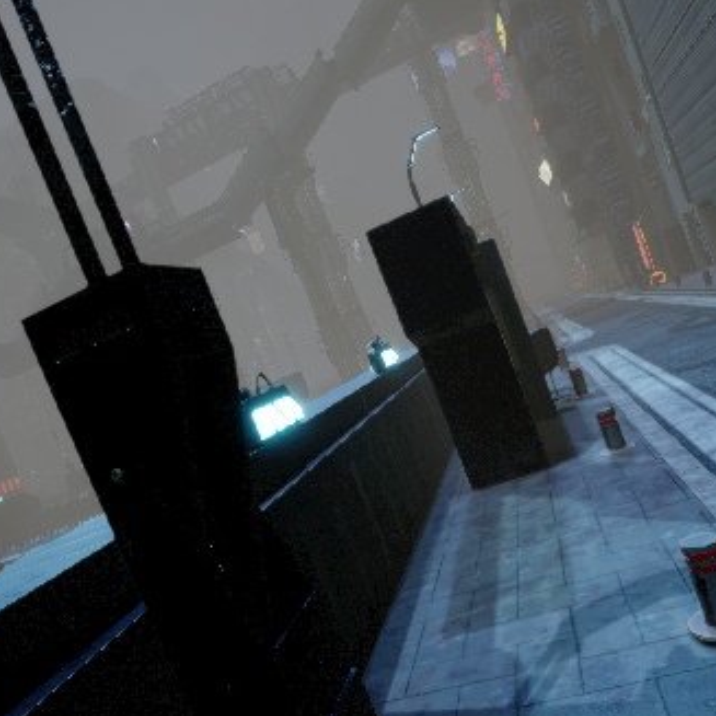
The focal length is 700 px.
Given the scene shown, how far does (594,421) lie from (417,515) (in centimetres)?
407

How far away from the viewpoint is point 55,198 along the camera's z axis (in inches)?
108

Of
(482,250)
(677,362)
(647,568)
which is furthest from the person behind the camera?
(677,362)

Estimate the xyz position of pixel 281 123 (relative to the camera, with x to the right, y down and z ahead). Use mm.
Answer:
(-6341, -18462, 58621)

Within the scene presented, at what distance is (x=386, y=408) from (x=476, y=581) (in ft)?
11.5

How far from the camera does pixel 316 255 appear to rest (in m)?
64.5

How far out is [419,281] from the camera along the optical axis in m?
9.09

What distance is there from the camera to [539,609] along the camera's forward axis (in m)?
5.50

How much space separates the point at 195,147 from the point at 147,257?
2176 cm

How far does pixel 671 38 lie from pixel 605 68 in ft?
63.9

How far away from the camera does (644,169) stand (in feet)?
132

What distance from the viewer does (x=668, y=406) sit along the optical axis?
1074 centimetres

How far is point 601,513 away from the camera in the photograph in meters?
7.19

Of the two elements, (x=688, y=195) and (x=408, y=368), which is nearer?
(x=408, y=368)

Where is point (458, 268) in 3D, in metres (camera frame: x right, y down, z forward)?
(1.23, -1.06, 8.98)

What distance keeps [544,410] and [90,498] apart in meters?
55.6

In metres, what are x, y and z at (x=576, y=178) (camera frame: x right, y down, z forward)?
(13.02, -10.45, 44.39)

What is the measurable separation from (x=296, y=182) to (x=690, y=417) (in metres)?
57.1

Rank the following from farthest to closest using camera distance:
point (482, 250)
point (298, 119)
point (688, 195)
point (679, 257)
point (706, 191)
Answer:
1. point (298, 119)
2. point (679, 257)
3. point (688, 195)
4. point (706, 191)
5. point (482, 250)

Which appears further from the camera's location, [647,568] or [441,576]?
[441,576]

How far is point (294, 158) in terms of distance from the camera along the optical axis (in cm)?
5781

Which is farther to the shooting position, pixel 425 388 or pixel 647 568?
pixel 425 388

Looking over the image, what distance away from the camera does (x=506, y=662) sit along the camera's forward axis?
4.86 metres
